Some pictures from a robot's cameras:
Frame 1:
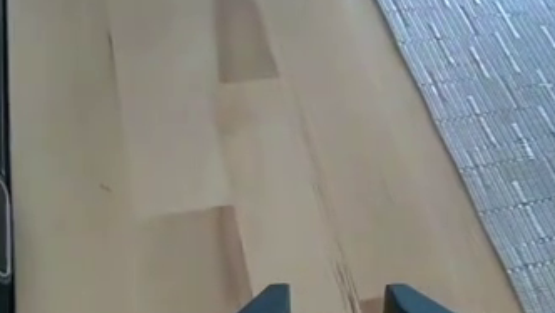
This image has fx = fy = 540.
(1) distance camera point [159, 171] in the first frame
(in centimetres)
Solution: roughly 25.7cm
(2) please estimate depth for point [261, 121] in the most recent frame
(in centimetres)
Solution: roughly 27.8cm
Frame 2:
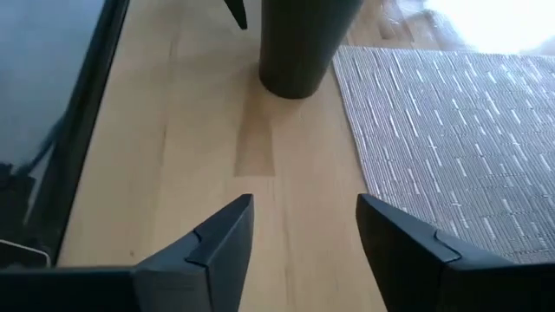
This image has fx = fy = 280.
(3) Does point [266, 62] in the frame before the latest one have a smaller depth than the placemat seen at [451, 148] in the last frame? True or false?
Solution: false
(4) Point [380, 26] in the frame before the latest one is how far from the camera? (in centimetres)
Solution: roughly 32.2cm
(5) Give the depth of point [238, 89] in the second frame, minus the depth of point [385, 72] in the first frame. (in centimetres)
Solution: -4.9cm
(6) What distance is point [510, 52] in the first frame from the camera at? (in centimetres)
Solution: roughly 31.9cm
